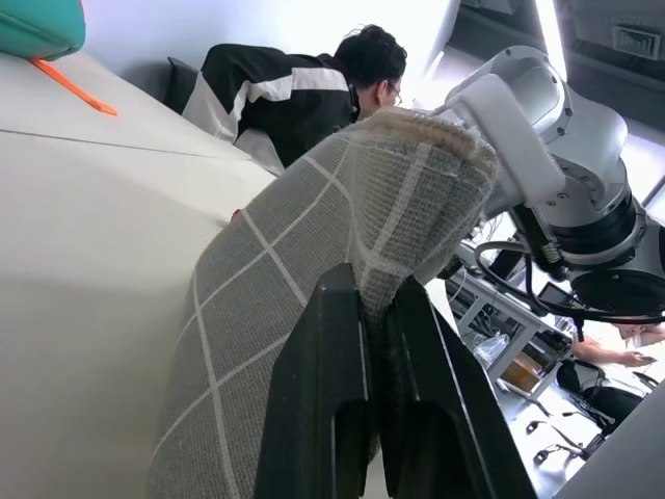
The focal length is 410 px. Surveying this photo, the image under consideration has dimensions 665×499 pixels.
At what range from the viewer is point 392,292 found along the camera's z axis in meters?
0.07

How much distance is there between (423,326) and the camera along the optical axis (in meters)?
0.07

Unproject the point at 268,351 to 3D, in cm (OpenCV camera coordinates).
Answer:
(-1.6, 2.7, 11.3)

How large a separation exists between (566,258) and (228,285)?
257mm

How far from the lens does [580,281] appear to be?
31.2cm

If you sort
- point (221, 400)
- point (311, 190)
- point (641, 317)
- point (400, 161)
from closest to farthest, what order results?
point (400, 161) → point (221, 400) → point (311, 190) → point (641, 317)

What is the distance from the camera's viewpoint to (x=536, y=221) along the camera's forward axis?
16.2cm

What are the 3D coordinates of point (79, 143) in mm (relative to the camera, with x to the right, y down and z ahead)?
(-210, -95, 347)

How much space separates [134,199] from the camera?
315 mm

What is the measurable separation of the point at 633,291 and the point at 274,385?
32.7 cm

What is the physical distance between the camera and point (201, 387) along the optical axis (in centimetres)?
12.8

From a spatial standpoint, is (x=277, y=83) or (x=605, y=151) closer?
(x=605, y=151)

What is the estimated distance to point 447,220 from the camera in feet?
0.24

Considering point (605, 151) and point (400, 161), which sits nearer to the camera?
point (400, 161)

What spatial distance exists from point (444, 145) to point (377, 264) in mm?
24

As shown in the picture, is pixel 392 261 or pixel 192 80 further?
pixel 192 80

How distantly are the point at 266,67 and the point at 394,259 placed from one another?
969mm

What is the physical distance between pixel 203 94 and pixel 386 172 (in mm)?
897

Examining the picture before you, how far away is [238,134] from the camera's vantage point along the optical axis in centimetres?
99.7

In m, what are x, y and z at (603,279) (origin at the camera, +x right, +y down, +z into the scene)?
(0.206, 0.018, 0.297)

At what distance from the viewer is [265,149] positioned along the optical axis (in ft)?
3.36

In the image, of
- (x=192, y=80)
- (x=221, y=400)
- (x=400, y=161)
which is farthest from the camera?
(x=192, y=80)

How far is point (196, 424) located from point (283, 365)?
0.233 ft
